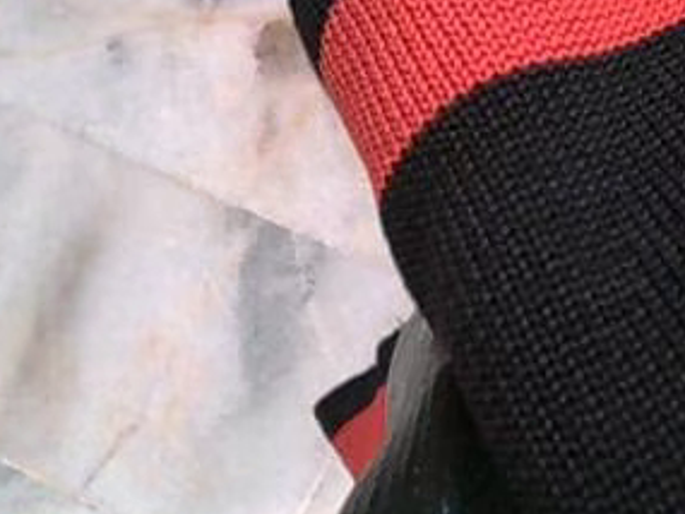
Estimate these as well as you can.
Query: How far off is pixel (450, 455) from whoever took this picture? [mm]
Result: 64
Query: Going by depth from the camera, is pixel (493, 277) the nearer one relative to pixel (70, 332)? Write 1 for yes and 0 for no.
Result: 1
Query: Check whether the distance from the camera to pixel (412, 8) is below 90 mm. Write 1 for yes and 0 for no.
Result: 1
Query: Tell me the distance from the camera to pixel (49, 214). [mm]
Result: 1073
